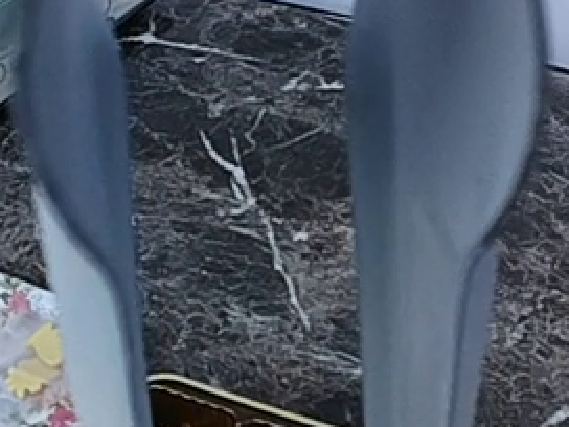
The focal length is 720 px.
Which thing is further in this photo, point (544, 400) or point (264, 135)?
point (264, 135)

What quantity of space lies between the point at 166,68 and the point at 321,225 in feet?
0.647

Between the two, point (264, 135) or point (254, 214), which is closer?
point (254, 214)

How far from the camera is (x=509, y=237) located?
393 mm

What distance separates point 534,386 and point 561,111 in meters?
0.222

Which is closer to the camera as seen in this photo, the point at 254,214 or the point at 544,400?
the point at 544,400

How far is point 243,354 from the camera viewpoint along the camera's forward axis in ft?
1.145

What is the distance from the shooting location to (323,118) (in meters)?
0.473

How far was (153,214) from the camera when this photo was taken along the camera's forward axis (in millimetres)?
417

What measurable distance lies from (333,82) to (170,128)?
0.119 meters

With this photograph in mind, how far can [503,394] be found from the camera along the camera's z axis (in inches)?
12.79

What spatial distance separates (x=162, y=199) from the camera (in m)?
0.426

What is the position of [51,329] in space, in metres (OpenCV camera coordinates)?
(-0.117, 0.059, 0.346)

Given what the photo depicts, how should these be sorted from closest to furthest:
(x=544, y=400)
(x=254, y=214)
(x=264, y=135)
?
(x=544, y=400) < (x=254, y=214) < (x=264, y=135)

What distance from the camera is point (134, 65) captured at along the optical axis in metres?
0.526

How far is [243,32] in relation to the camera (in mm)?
552

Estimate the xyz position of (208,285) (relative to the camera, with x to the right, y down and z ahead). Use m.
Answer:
(-0.040, 0.038, 0.379)

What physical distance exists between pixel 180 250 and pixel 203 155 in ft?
0.257

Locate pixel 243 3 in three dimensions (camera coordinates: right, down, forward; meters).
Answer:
(-0.034, -0.176, 0.584)

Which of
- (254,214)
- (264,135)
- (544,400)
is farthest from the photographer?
(264,135)

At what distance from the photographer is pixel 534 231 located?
0.395 m

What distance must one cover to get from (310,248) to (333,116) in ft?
0.379

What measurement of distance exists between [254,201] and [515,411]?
0.628 ft
